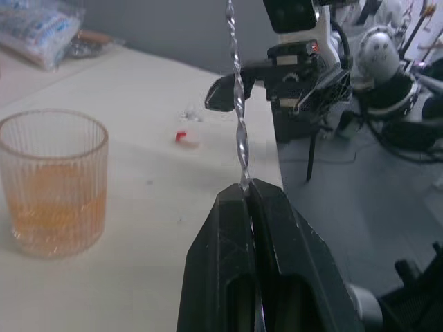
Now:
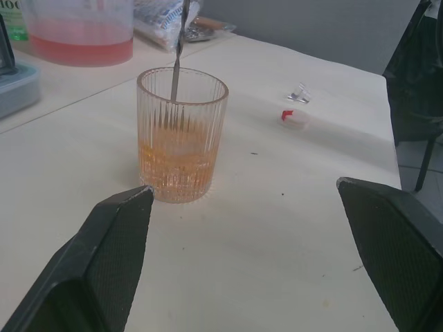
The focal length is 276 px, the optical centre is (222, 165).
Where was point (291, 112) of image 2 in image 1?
[185, 133]
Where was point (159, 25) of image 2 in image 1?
[32, 41]
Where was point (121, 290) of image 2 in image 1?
on the gripper
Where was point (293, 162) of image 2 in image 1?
[188, 187]
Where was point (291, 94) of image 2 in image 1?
[184, 112]
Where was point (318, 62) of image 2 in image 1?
[209, 77]
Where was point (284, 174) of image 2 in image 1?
[181, 201]
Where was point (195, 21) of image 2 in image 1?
[78, 35]
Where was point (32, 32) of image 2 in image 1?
out of view
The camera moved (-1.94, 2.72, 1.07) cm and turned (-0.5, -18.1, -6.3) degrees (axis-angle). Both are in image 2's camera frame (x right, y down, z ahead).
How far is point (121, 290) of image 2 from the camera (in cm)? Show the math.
Same point in image 1: it moves with the camera, so can't triangulate
Depth ≈ 7.0 cm
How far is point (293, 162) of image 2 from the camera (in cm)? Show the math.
Same point in image 1: (188, 187)
Lens distortion: small
Corrected for the turn = (188, 187) rotated by (0.5, 18.1, 6.3) degrees = (274, 186)
Disparity in y = 186 - 162 = 24 px
Pixels from centre = 186 - 165 = 21 px
Depth = (focal length × move down - pixels from centre × move ahead) / disparity = (276 × 2.72 - 21 × 1.07) / 24 = (750.72 - 22.47) / 24 = 728.25 / 24 = 30.3 cm
